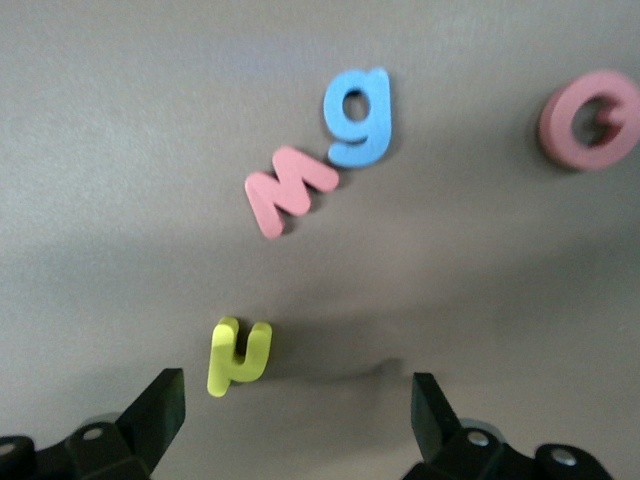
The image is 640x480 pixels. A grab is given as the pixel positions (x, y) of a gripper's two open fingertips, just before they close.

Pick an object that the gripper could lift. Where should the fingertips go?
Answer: [[248, 240], [403, 62]]

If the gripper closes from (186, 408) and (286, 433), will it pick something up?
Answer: No

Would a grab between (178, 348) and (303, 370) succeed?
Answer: Yes

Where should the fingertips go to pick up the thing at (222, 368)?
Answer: [[187, 349], [294, 367]]

